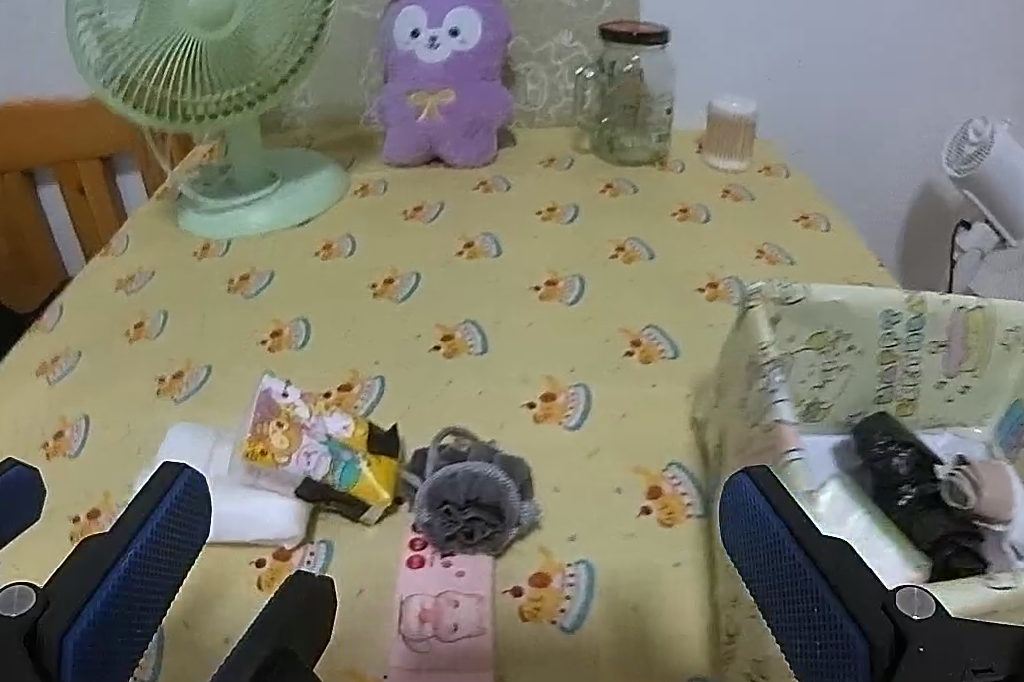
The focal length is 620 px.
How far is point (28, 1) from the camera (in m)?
0.605
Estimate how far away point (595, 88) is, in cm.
57.2
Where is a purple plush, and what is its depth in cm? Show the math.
Position in the image: (444, 101)
Edge pixels: (385, 63), (503, 63)
Span in pixels = 503 - 385 = 118 px
Physical span ~ 11.9 cm
Depth = focal length * physical span / span in pixels = 620 * 11.9 / 118 = 62.5 cm
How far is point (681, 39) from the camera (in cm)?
62.8
